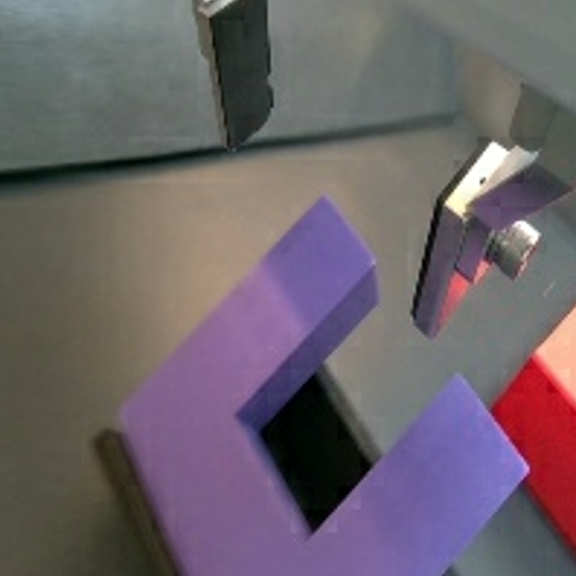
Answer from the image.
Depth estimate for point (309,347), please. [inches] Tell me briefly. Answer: Looking through the camera, point (309,347) is about 6.5 in away.
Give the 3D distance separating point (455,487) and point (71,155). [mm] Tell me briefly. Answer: A string stretched from point (455,487) to point (71,155) would measure 241 mm.
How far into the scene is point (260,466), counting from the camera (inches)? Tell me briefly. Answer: The estimated depth of point (260,466) from the camera is 5.8 in.
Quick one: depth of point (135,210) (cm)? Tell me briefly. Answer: The z-distance from the camera to point (135,210) is 27.3 cm.
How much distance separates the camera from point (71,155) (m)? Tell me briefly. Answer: The distance between the lens and point (71,155) is 0.265 m.
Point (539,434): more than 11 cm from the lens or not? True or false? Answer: True
